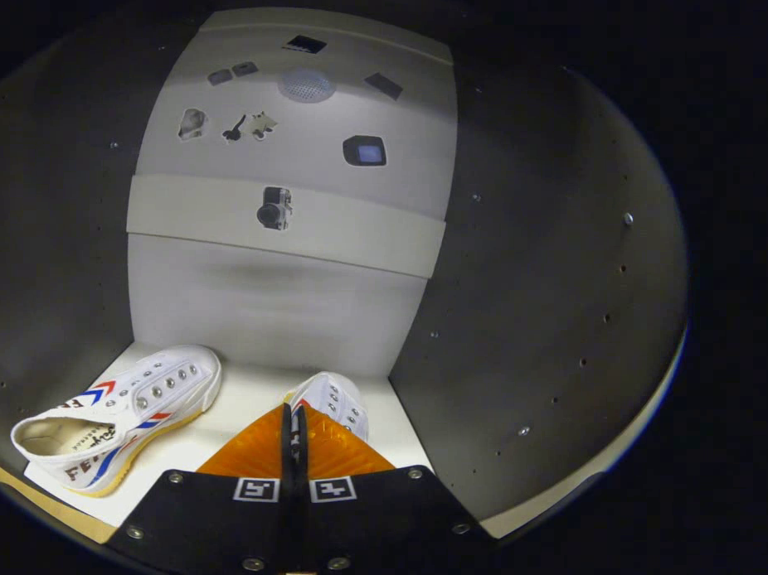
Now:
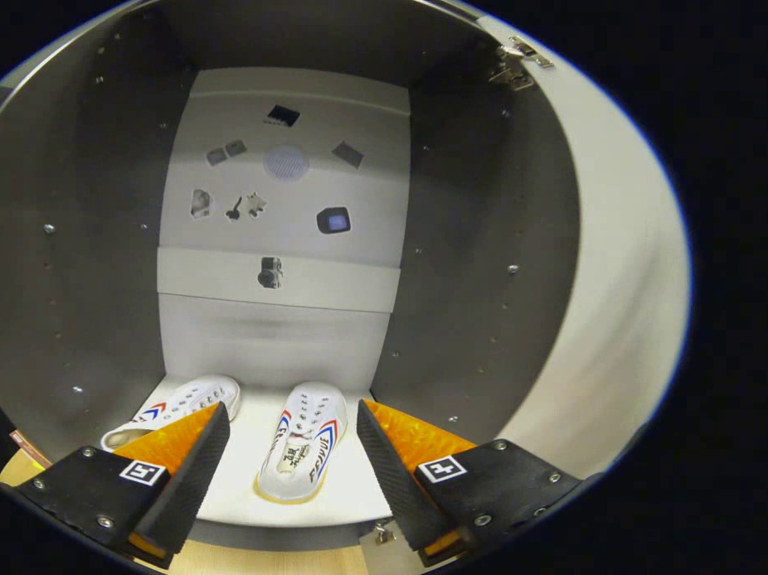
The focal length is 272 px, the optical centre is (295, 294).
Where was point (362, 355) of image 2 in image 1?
[384, 331]
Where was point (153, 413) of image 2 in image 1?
[94, 395]
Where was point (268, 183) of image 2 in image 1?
[281, 103]
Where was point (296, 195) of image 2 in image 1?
[317, 118]
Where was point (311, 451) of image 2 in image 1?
hidden
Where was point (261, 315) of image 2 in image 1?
[259, 266]
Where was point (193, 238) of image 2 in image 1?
[178, 163]
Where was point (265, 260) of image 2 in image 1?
[270, 191]
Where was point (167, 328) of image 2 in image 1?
[138, 281]
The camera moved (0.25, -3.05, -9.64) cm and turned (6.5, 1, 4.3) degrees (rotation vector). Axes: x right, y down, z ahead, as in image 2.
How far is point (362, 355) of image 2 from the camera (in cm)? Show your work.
In image 1: (384, 331)
Lens distortion: too large to triangulate
Depth: about 39.3 cm
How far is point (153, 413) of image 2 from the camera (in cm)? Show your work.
In image 1: (94, 395)
Lens distortion: too large to triangulate
Depth: about 24.8 cm
